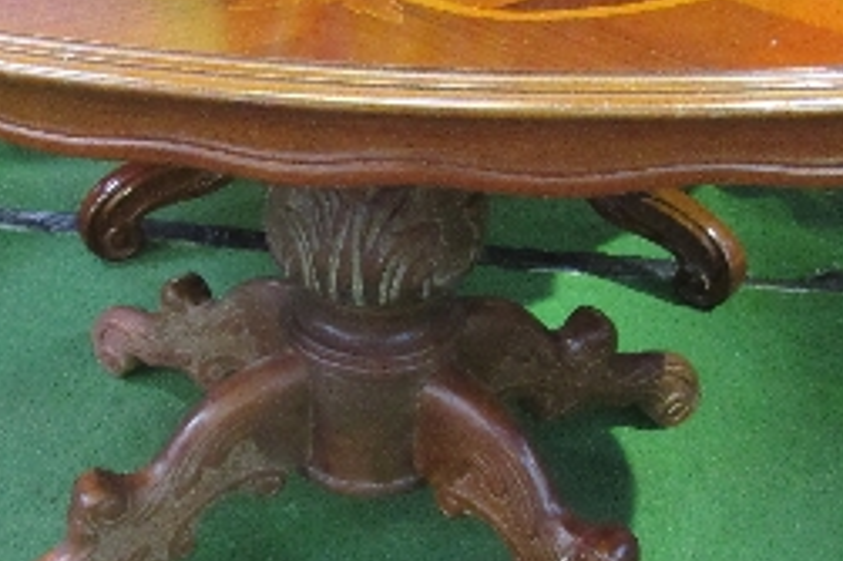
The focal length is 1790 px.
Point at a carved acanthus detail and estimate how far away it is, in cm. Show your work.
Pixel: (374, 240)
Edge pixels: (270, 240), (481, 243)
Size in the image = sqrt((481 - 270)^2 + (243 - 240)^2) = 211 px
True size: about 18.2 cm
Distance from the camera = focal length * true size / size in the image = 1790 * 18.2 / 211 = 154.4 cm
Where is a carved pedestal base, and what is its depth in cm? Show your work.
Pixel: (374, 431)
Edge pixels: (105, 364), (683, 418)
Size in the image = sqrt((683 - 105)^2 + (418 - 364)^2) = 581 px
True size: about 51.3 cm
Distance from the camera = focal length * true size / size in the image = 1790 * 51.3 / 581 = 158.0 cm
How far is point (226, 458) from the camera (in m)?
1.582
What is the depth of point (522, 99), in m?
1.066
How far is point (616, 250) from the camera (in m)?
2.240
